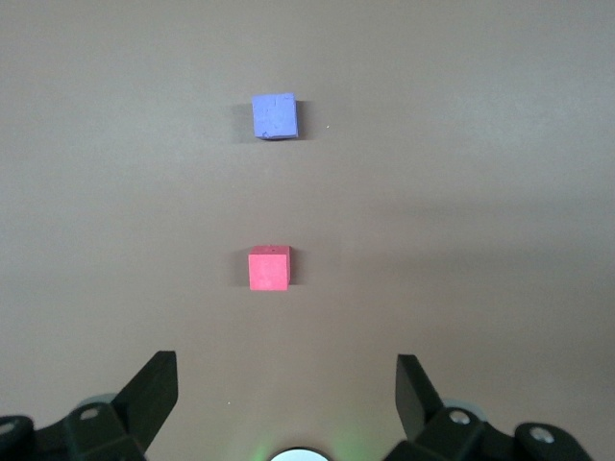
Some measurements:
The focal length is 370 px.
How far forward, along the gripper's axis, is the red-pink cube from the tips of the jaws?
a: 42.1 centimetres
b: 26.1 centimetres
a: 42.1 centimetres
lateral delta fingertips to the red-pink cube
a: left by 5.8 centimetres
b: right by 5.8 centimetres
a: left by 5.8 centimetres
